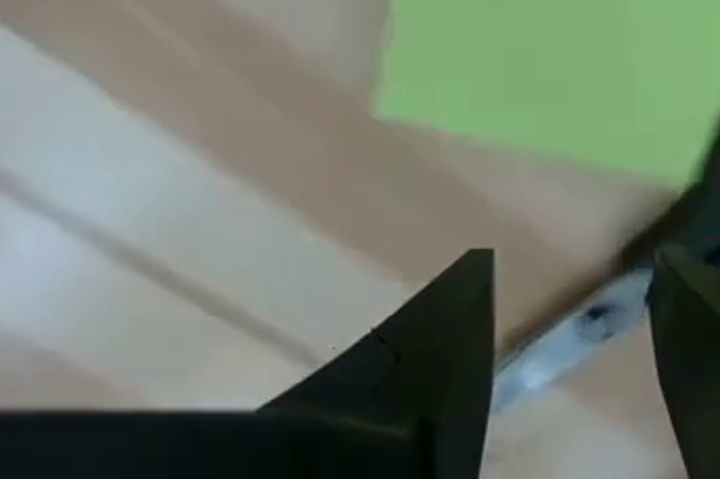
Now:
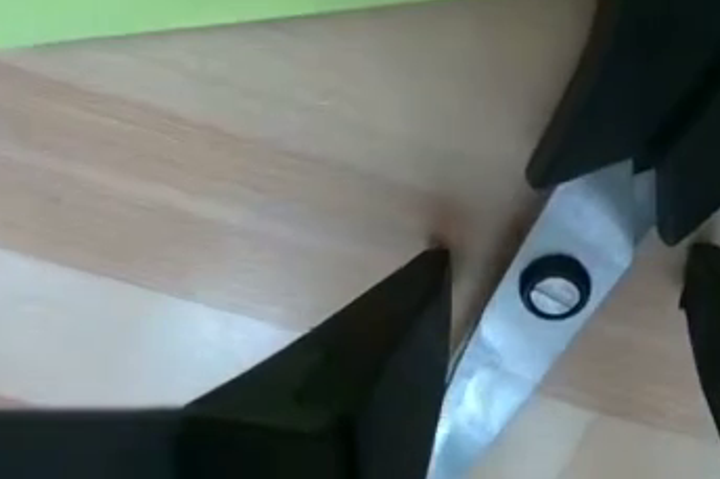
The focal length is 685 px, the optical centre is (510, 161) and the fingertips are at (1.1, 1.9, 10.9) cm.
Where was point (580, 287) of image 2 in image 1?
[607, 328]
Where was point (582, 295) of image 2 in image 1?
[608, 333]
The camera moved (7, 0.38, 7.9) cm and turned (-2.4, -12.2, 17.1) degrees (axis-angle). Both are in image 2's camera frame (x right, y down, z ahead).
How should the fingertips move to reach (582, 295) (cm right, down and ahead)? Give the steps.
Same point in image 1: (608, 333)
Lens distortion: small
With the camera's turn undone = (608, 333) rotated by (2.4, 12.2, -17.1) degrees = (806, 252)
Disparity in x = 806 − 582 = 224 px
Pixels from centre = 806 − 510 = 296 px
Depth = (focal length × move right − pixels from centre × move ahead) / disparity = (685 × 7 − 296 × 7.9) / 224 = (4795 − 2338.4) / 224 = 2456.6 / 224 = 11.0 cm
Right of the camera = (x − centre x) × depth / focal length = (582 − 510) × 11.0 / 685 = 1.2 cm
Down from the camera = (y − centre y) × depth / focal length = (295 − 161) × 11.0 / 685 = 2.2 cm
Offset = (right, down, depth) − fingertips = (1.2, 2.2, 11.0) − (1.1, 1.9, 10.9) = (0.1, 0.3, 0.1) cm
Would closing now pinch that exact spot? yes
